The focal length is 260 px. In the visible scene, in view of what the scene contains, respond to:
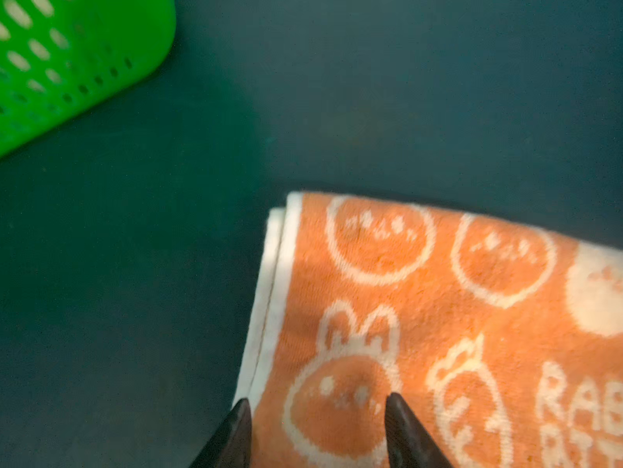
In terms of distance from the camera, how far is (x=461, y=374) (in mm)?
100

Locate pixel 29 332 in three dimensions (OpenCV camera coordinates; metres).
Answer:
(-0.125, 0.041, 0.116)

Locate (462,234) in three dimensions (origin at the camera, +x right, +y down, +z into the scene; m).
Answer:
(0.066, 0.001, 0.112)

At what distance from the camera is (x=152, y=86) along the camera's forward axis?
141 mm

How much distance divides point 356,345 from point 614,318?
11.5cm

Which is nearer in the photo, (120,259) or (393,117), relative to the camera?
(120,259)

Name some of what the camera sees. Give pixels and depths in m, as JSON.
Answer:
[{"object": "green basket", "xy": [28, 81], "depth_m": 0.101}]

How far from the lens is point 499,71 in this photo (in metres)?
0.160

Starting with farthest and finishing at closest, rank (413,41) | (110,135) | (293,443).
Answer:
(413,41), (110,135), (293,443)

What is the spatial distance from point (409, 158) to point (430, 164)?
0.041 feet

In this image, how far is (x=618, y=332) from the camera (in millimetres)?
107

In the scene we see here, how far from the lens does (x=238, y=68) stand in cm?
14.6

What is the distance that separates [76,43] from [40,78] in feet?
0.062

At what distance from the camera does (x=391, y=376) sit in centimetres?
9.7

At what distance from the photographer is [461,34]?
0.162 m

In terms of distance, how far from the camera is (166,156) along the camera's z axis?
135 millimetres

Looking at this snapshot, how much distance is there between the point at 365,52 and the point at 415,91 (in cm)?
3.5

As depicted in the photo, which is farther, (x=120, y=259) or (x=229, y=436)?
(x=120, y=259)
